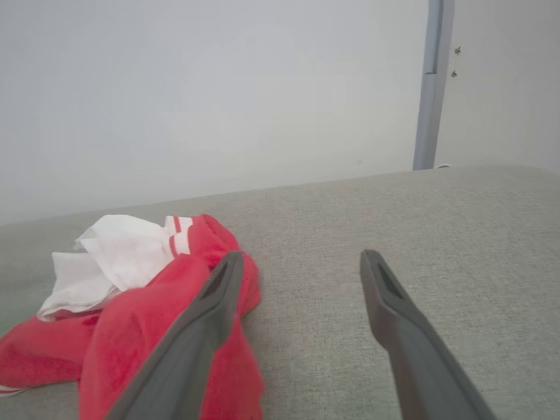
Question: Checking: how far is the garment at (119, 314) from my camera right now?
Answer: Depth: 0.125 meters.

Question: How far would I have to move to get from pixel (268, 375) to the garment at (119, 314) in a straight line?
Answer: That's roughly 0.095 meters.

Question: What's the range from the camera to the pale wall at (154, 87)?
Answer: Depth: 0.447 meters.

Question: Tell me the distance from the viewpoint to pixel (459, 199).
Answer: I'd say 0.289 meters.

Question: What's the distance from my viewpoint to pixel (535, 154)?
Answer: Looks like 0.553 meters.

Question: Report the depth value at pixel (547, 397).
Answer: Estimated at 0.138 meters.

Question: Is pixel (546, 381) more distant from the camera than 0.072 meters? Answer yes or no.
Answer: yes

